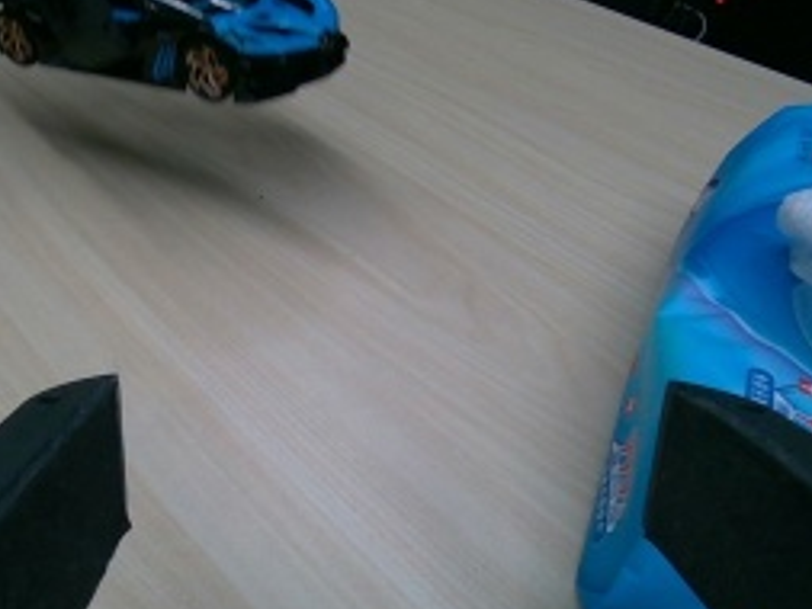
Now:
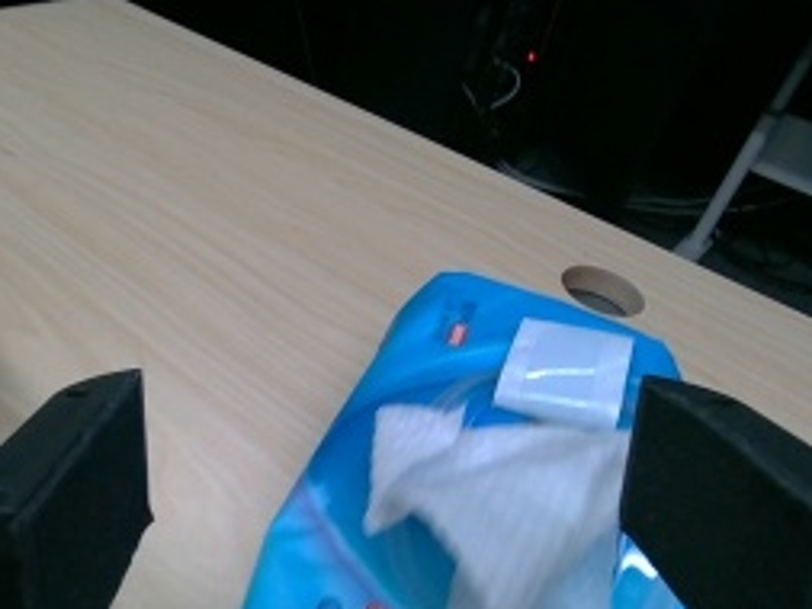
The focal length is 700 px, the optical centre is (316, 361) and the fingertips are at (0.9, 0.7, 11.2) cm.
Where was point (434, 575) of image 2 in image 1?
out of view
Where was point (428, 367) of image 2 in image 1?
[802, 182]
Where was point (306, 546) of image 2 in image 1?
[712, 325]
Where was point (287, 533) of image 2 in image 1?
[683, 316]
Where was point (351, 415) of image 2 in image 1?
[720, 223]
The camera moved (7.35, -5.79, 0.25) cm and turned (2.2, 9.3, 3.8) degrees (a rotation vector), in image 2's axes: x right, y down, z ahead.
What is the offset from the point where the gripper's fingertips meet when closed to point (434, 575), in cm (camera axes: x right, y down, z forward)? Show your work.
Same point in image 1: out of view, so can't triangulate
Depth: about 18.2 cm
Right of the camera = (x - centre x) * depth / focal length = (434 - 316) * 18.2 / 700 = 3.1 cm
Down from the camera = (y - centre y) * depth / focal length = (575 - 361) * 18.2 / 700 = 5.6 cm
Offset = (right, down, depth) - fingertips = (3.1, 5.6, 18.2) - (0.9, 0.7, 11.2) = (2.2, 4.9, 7.0) cm
Between the fingers? no
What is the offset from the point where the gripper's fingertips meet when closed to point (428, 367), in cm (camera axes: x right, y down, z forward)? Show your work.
Same point in image 1: (802, 182)
Lens distortion: small
Corrected for the turn = (802, 182) rotated by (-2.2, -9.3, -3.8) degrees = (636, 200)
Disparity in x = 636 - 428 = 208 px
Pixels from centre = 636 - 316 = 320 px
Depth = (focal length * move right - pixels from centre * move ahead) / disparity = (700 * 7.35 - 320 * 0.25) / 208 = (5145 - 80) / 208 = 5065 / 208 = 24.4 cm
Right of the camera = (x - centre x) * depth / focal length = (428 - 316) * 24.4 / 700 = 3.9 cm
Down from the camera = (y - centre y) * depth / focal length = (367 - 361) * 24.4 / 700 = 0.2 cm
Offset = (right, down, depth) - fingertips = (3.9, 0.2, 24.4) - (0.9, 0.7, 11.2) = (3.0, -0.5, 13.2) cm
Between the fingers? no
